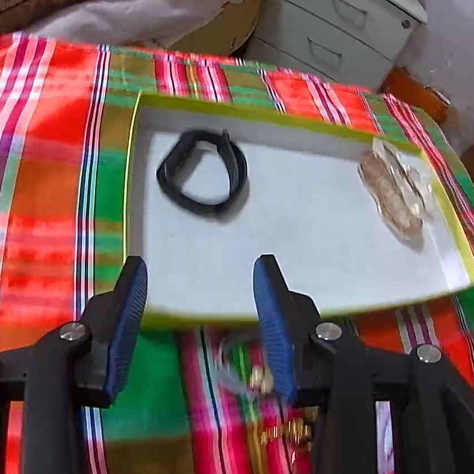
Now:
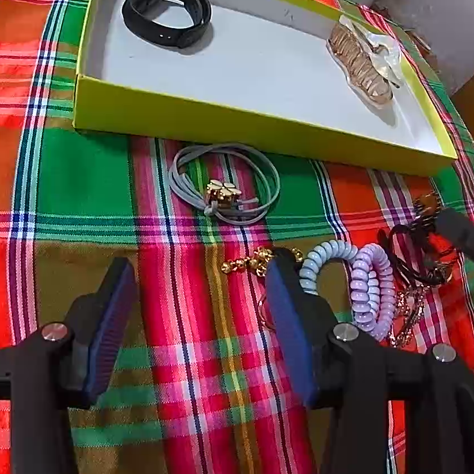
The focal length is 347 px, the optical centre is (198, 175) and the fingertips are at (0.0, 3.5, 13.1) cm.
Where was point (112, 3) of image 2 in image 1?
[144, 156]
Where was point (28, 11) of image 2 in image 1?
[57, 175]
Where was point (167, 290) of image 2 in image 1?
[216, 463]
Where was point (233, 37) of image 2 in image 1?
[269, 186]
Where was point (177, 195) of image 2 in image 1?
[222, 386]
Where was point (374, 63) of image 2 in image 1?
[406, 200]
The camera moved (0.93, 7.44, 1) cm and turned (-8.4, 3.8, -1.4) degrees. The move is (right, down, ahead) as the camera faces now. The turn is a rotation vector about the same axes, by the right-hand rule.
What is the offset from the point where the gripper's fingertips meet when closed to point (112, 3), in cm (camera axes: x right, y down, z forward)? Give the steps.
Same point in image 1: (144, 156)
Lens distortion: too large to triangulate
Estimated depth: about 21.5 cm
Right of the camera: about -6.0 cm
Down from the camera: about -12.0 cm
Offset = (right, down, depth) - fingertips = (-6.0, -12.0, 21.5) - (0.0, 3.5, 13.1) = (-6.0, -15.5, 8.4) cm
If I closed now, would that point be between the fingertips? no
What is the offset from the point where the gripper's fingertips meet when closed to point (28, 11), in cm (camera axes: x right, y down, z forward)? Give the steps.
Same point in image 1: (57, 175)
Lens distortion: too large to triangulate
Estimated depth: about 18.6 cm
Right of the camera: about -11.0 cm
Down from the camera: about -10.6 cm
Offset = (right, down, depth) - fingertips = (-11.0, -10.6, 18.6) - (0.0, 3.5, 13.1) = (-11.0, -14.1, 5.5) cm
If I closed now, would that point be between the fingertips? no
